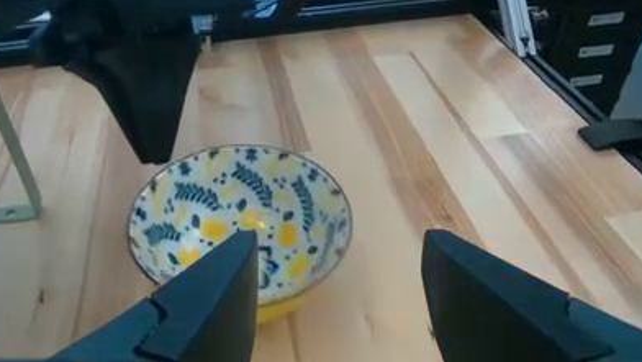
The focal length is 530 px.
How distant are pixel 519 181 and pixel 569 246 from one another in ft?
0.216

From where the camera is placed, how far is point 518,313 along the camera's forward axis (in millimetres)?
72

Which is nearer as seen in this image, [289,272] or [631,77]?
[289,272]

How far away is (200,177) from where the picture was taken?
13.30 inches

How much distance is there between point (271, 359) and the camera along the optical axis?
28.7cm

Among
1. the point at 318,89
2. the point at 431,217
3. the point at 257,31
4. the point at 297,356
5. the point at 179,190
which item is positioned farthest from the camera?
the point at 257,31

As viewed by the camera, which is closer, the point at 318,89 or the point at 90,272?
the point at 90,272

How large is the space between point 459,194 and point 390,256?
0.080 metres

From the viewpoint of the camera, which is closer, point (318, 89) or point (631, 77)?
point (318, 89)

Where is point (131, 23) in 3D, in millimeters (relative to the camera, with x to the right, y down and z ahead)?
(-90, -75, 247)

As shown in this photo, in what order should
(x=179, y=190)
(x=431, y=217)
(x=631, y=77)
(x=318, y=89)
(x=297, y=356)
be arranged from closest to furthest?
(x=297, y=356) < (x=179, y=190) < (x=431, y=217) < (x=318, y=89) < (x=631, y=77)

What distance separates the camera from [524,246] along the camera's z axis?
1.136ft

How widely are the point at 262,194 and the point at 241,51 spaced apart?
0.884 ft

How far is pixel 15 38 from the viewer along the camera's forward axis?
1.853 feet

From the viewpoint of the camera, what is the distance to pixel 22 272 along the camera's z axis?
1.089ft

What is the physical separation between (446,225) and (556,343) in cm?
30.2

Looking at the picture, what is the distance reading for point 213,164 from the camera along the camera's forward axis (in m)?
0.341

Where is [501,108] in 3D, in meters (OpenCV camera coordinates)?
(0.157, -0.063, 0.468)

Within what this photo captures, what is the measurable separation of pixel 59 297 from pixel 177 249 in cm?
7.8

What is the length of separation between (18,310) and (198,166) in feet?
0.452

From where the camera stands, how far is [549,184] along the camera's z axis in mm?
392

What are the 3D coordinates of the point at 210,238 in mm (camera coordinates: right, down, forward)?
(-70, 36, 335)

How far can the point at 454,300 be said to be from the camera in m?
0.092
